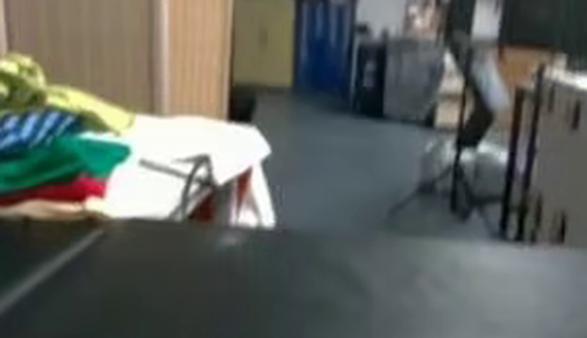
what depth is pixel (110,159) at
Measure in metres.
0.847
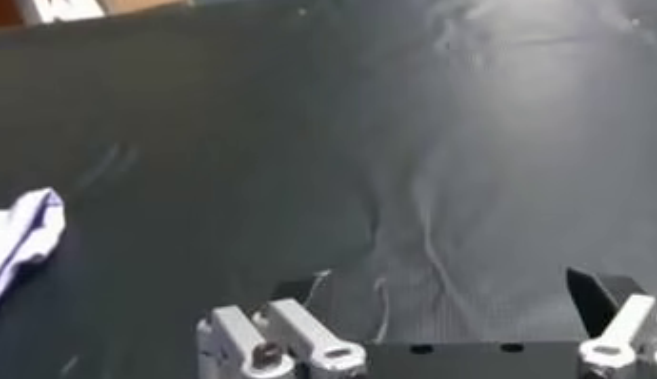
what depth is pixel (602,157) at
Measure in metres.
0.328
